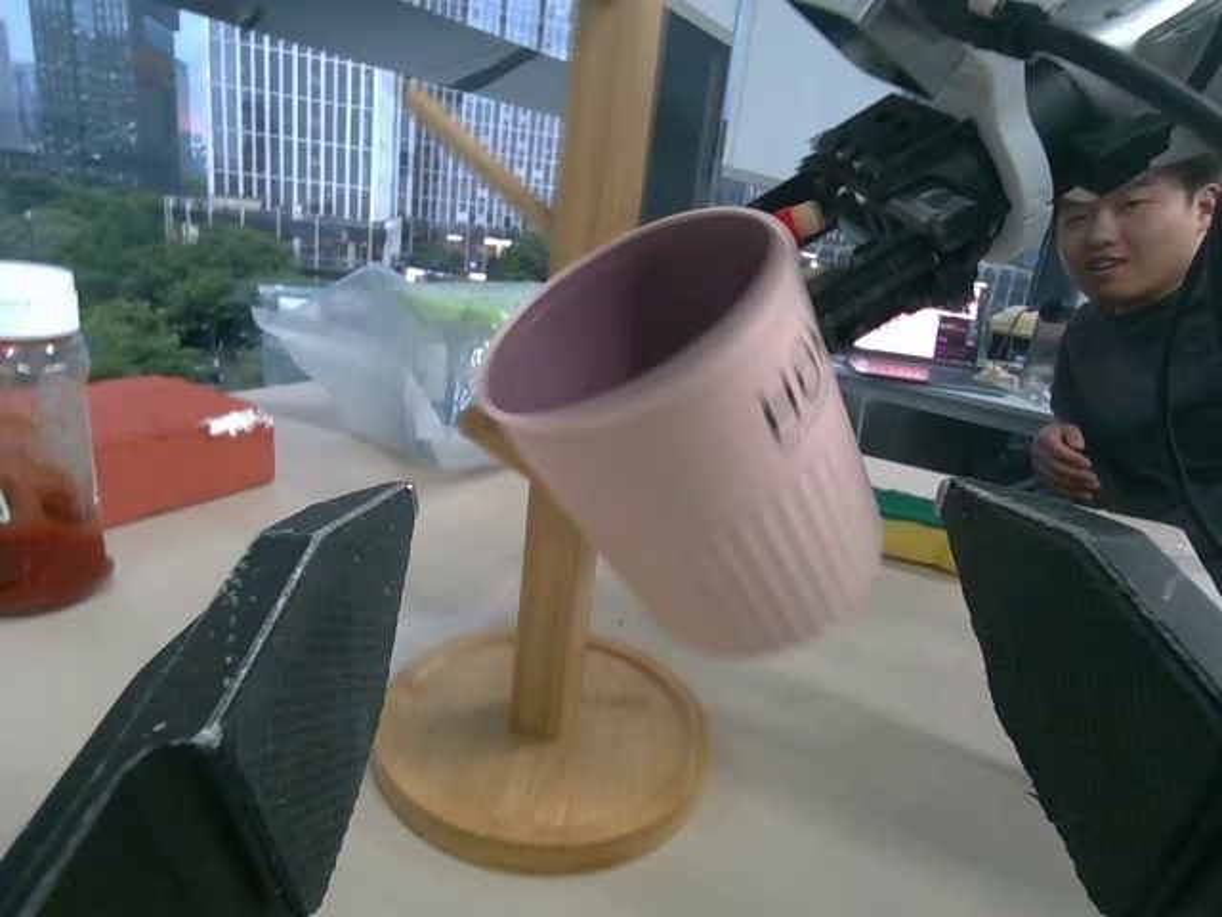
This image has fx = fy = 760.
**Question:** Estimate the physical length of the mug from the picture. A rough figure will do. Spell it out.
**Answer:** Twelve centimetres.

**Question:** What does the mug measure across? A rough figure will do. Spell it out.
**Answer:** Seven centimetres.

**Question:** Tell me how far into the scene the mug sits, measured from the camera. A rough figure will do. Spell it out.
**Answer:** Fifteen centimetres.

